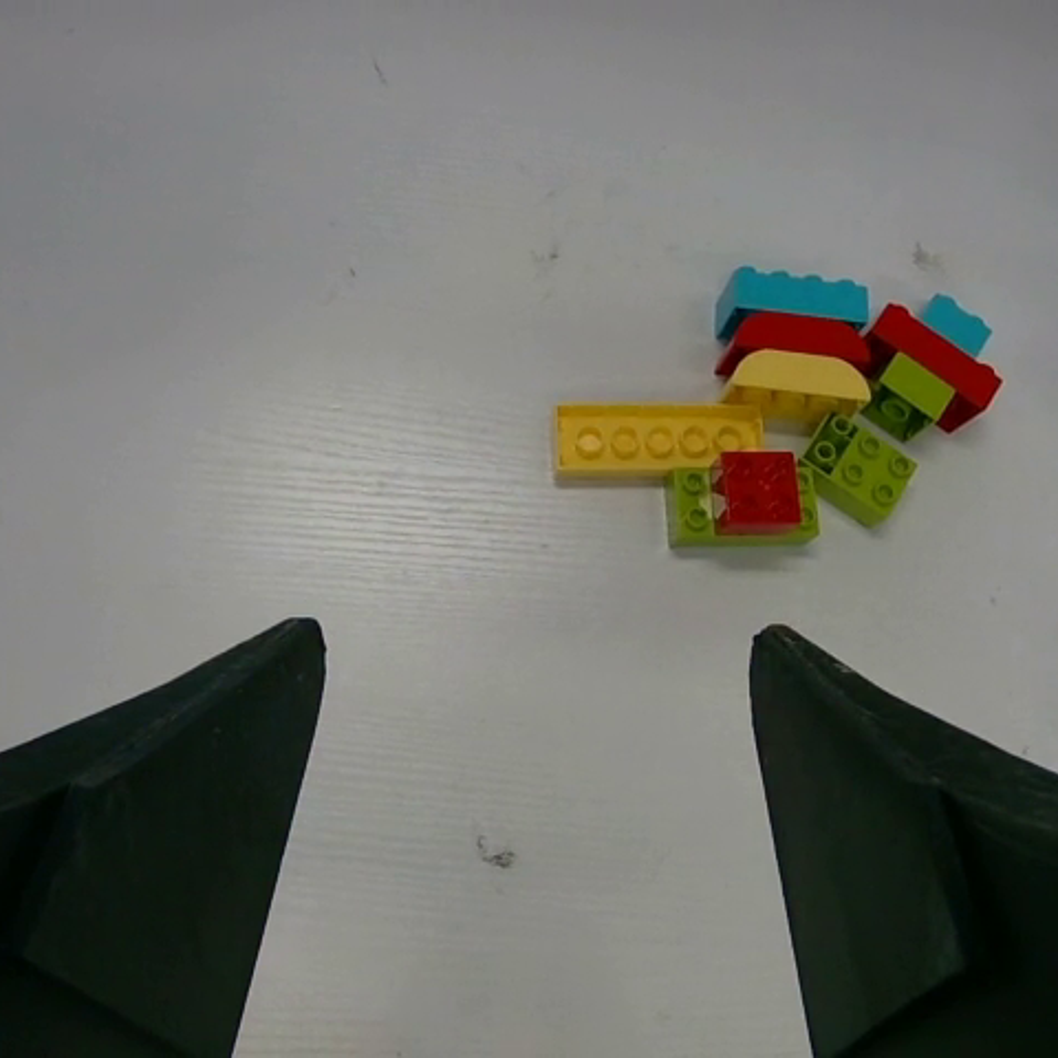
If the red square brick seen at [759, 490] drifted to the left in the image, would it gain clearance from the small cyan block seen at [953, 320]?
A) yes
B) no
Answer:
A
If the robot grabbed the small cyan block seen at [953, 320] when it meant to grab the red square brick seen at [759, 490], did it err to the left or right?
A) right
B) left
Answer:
A
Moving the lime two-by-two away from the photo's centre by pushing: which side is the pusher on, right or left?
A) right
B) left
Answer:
B
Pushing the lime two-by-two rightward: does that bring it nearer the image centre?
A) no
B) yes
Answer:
A
